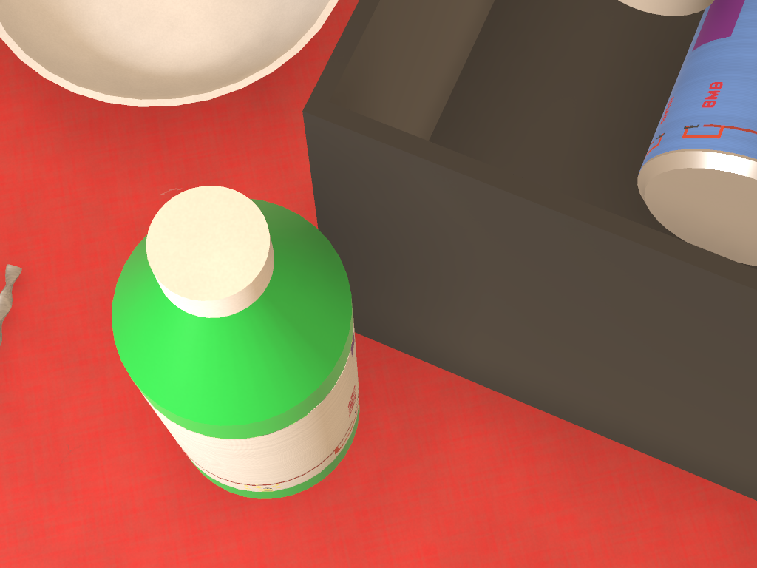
> How far does the bottle @ (x=242, y=340) sit from point (x=134, y=304)? In meters, please.
about 0.035 metres
> Straight-line distance, point (x=199, y=410) to point (x=590, y=34)? In meters, please.
about 0.256 metres
> Compute the depth of the bottle @ (x=242, y=340) in camera coordinates. In meters, please.
about 0.320 metres
> Can you see whether point (x=396, y=130) or point (x=486, y=145) is farther from the camera?
point (x=486, y=145)
> Do you think point (x=134, y=304) or point (x=423, y=324) is closer to the camera?
point (x=134, y=304)
> Say the depth of point (x=602, y=155). In meters, please.
about 0.487 metres
